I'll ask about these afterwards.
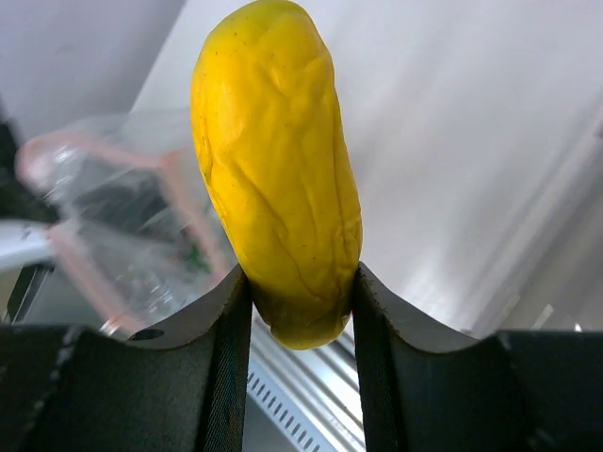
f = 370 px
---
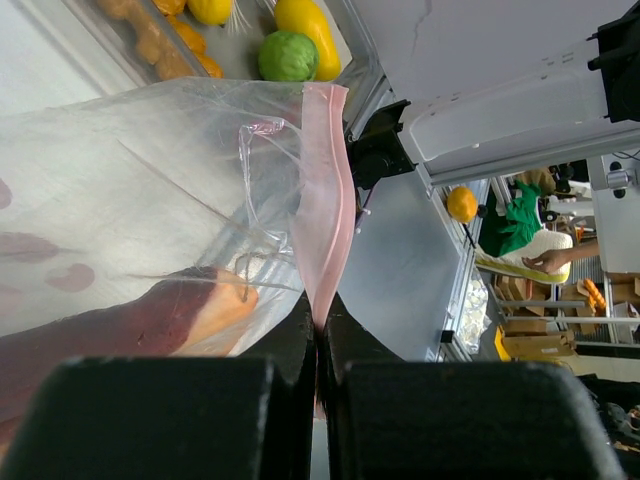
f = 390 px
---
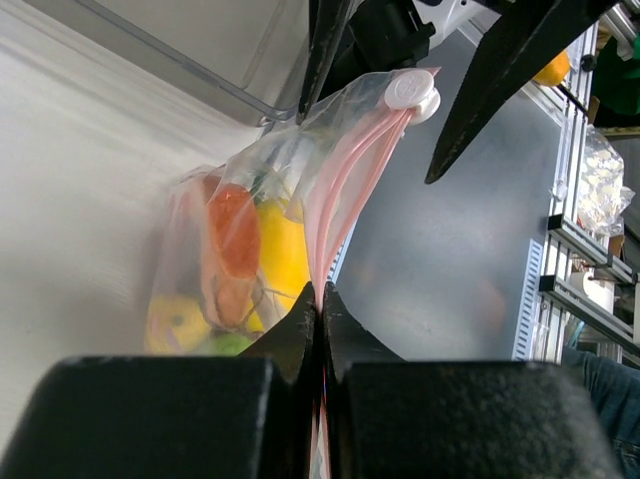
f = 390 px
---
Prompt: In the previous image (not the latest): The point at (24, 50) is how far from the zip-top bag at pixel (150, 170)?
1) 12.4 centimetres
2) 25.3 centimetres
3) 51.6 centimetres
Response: 1

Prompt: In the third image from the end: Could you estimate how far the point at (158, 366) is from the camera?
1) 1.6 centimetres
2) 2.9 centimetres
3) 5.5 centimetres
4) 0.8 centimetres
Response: 3

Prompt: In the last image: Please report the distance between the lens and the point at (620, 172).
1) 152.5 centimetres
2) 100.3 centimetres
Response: 2

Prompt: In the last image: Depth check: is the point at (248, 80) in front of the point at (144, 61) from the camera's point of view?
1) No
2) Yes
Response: 1

